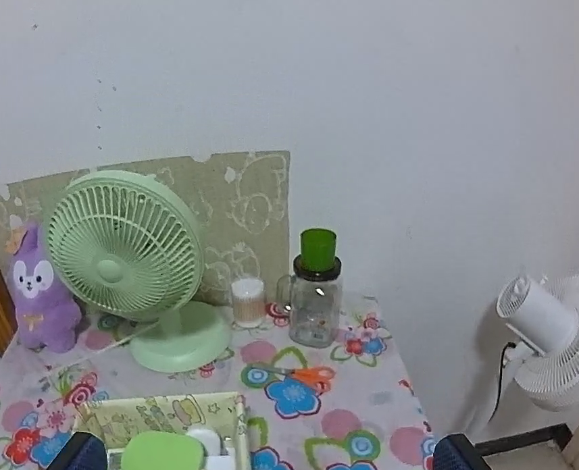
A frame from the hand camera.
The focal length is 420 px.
**Question:** Tell me whether pixel [145, 229] is closer to the camera than pixel [120, 86].
**Answer:** yes

**Question:** How far apart, point to point, are pixel [103, 156] and pixel [145, 229]?
**Answer:** Around 0.257 m.

**Question:** pixel [309, 457] or pixel [242, 126] nearer to camera
**Answer:** Pretty sure it's pixel [309, 457].

**Question:** Give me the range from the camera to pixel [103, 156].
**Answer:** Somewhere near 0.624 m.

